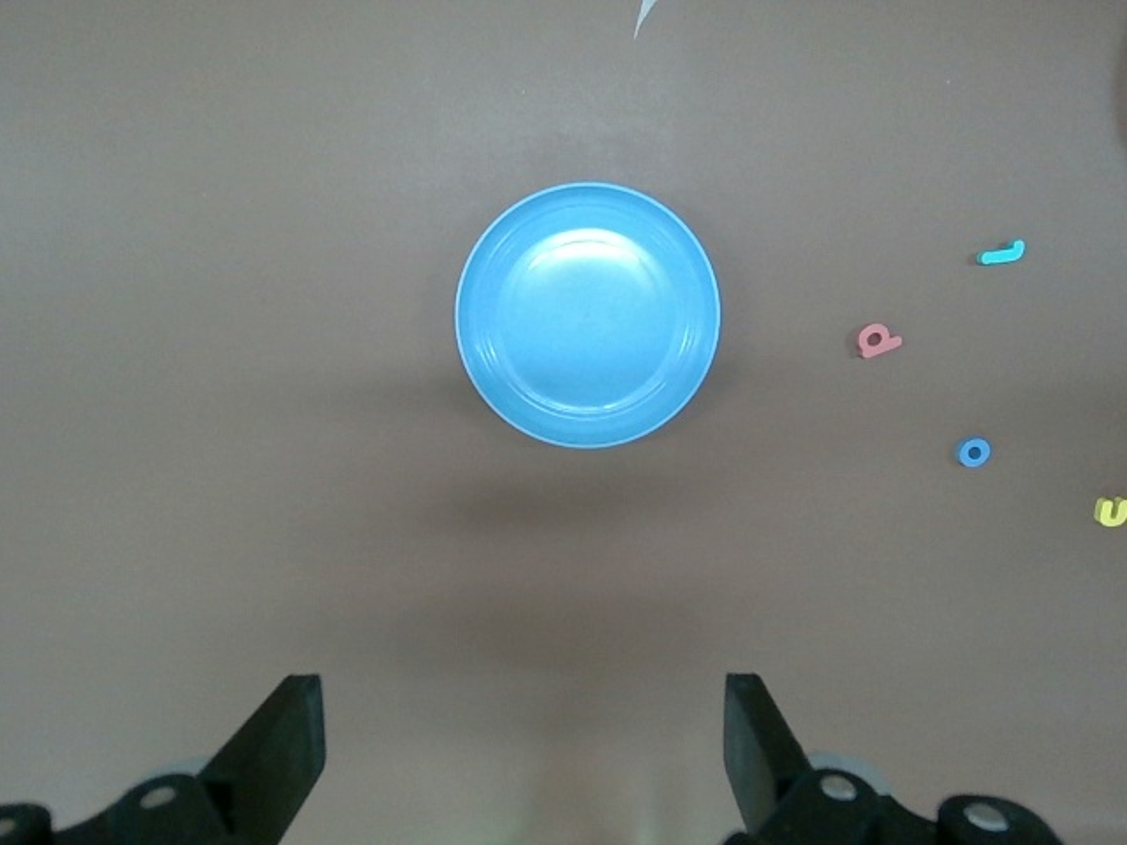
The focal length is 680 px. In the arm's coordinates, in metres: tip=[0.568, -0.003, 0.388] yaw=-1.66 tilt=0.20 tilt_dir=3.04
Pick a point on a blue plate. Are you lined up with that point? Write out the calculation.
Blue plate: at (589, 298)
Spot straight below the gripper: (556, 367)
Error right in the image ≈ 0.026 m
Error up in the image ≈ 0.053 m
Image right, in the arm's axes = (cos(yaw), sin(yaw)) = (cos(-1.66), sin(-1.66)) = (-0.089, -0.996)
Image up, in the arm's axes = (-sin(yaw), cos(yaw)) = (0.996, -0.089)
Move = error right * image right + error up * image up = 0.026 * (-0.089, -0.996) + 0.053 * (0.996, -0.089) = (0.050, -0.031) m
New position = tip + move = (0.568, -0.003) + (0.050, -0.031) = (0.618, -0.034) m
Length of the move = sqrt(0.050^2 + (-0.031)^2) = 0.059 m
Lined up (within 0.02 m)? 0.059 >= 0.02, so no
